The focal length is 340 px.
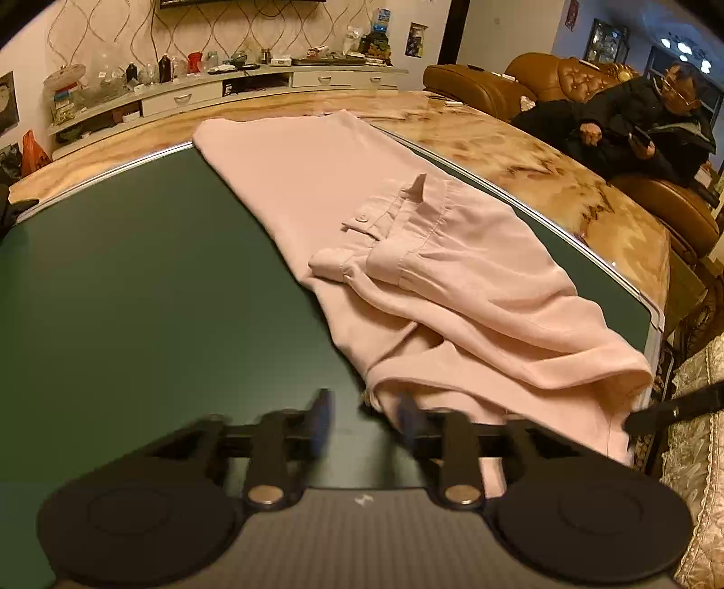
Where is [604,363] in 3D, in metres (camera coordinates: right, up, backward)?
(0.138, -0.029, -0.156)

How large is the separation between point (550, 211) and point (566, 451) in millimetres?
443

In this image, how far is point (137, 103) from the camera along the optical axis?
4.122 feet

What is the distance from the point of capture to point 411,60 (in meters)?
2.288

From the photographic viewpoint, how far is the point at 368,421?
16.0 cm

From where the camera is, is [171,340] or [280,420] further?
[171,340]

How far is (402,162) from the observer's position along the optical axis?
1.257 feet

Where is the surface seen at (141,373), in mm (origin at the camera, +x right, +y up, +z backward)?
(-125, -34, -155)

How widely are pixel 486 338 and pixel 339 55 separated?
91.24 inches

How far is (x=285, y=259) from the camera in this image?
0.230 metres

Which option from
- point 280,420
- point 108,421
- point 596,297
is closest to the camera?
point 280,420

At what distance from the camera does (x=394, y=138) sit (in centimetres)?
45.0

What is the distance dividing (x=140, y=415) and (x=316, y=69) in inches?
87.35

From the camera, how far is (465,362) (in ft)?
0.583

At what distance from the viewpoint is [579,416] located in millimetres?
160

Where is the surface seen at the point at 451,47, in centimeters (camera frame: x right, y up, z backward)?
(91.6, 280.8, -264.2)

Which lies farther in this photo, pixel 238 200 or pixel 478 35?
pixel 478 35

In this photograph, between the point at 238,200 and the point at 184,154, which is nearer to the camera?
the point at 238,200

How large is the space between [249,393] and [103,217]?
254mm

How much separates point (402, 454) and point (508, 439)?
82mm

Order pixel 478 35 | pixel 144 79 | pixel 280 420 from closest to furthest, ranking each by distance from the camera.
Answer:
pixel 280 420
pixel 144 79
pixel 478 35

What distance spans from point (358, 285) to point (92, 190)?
1.155 feet

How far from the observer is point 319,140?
15.77 inches
